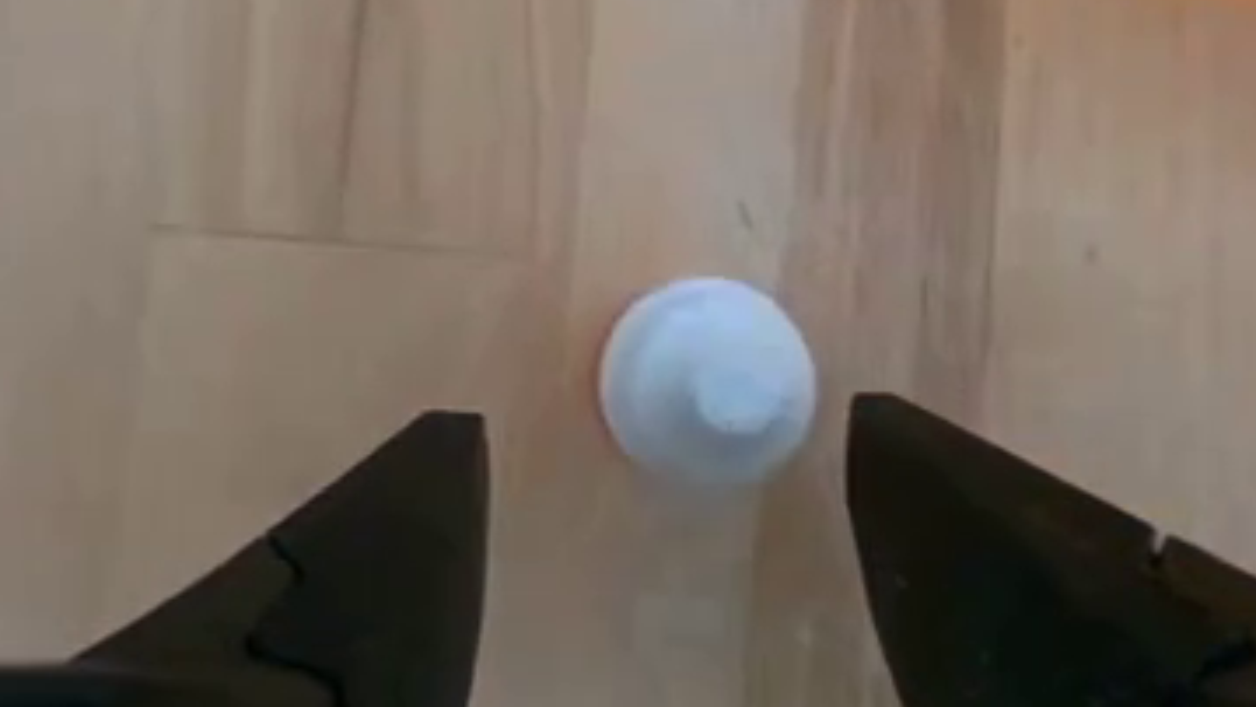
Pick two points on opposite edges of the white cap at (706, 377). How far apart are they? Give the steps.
Real size ≈ 2.0 cm
Endpoints: (706, 278), (706, 481)
Apparent size = 481 − 278 = 203 px
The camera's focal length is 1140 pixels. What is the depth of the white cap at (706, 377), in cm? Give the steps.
Depth = focal length × real size ÷ apparent size = 1140 × 2.0 ÷ 203 = 11.2 cm
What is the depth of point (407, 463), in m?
0.086
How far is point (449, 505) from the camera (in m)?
0.082
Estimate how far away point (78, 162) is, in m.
0.124
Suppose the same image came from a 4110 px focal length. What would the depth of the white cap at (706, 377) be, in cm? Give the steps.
Depth = focal length × real size ÷ apparent size = 4110 × 2.0 ÷ 203 = 40.5 cm
